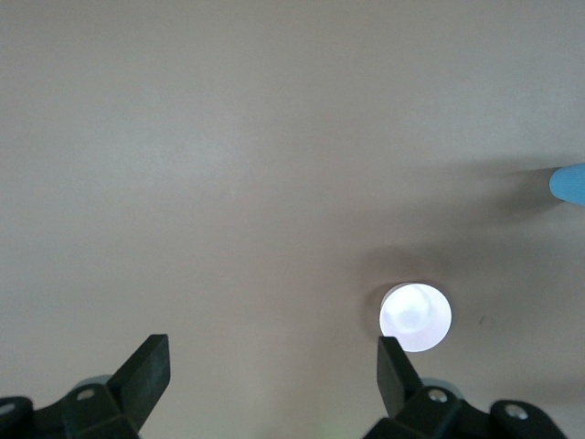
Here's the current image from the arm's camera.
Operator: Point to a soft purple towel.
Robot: can't see any soft purple towel
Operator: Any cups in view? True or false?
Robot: true
